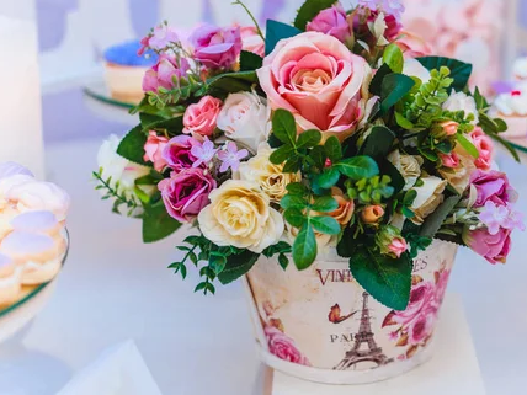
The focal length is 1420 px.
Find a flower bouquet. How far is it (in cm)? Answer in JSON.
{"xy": [317, 180], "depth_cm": 101.8}
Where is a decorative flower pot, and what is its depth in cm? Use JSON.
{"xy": [345, 319], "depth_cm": 109.2}
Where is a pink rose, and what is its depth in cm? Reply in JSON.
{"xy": [317, 83], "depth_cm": 102.9}
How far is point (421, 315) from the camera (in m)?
1.12
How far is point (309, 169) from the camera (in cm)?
103.0
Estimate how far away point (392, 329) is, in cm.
111.2
